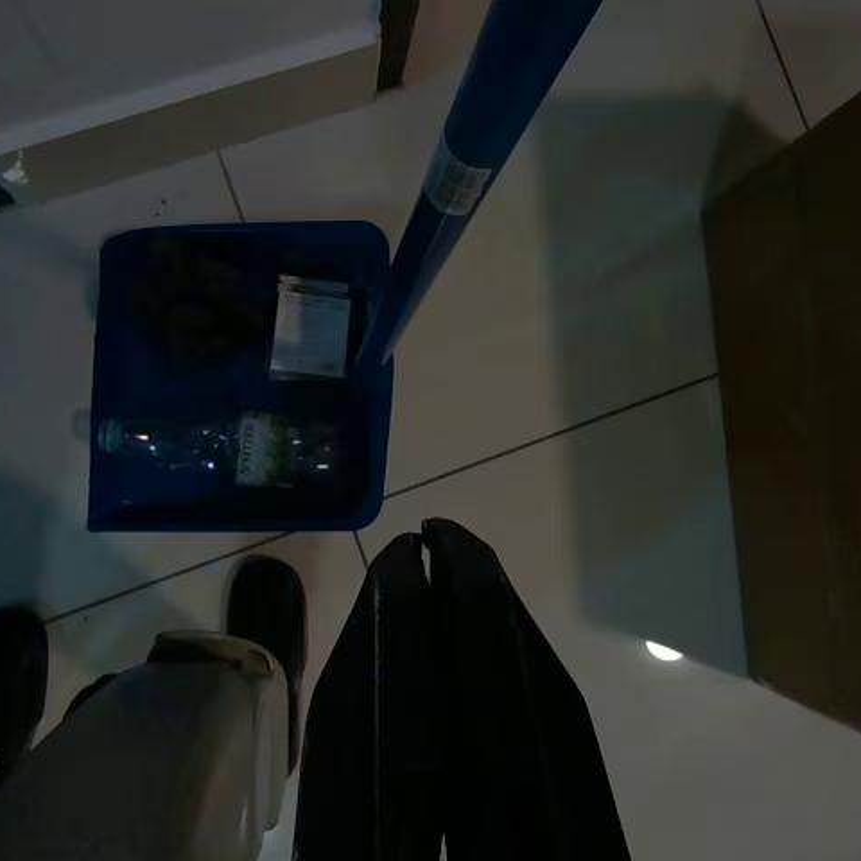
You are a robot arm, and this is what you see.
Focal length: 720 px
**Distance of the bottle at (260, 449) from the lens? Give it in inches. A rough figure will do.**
It's roughly 24 in from the lens.

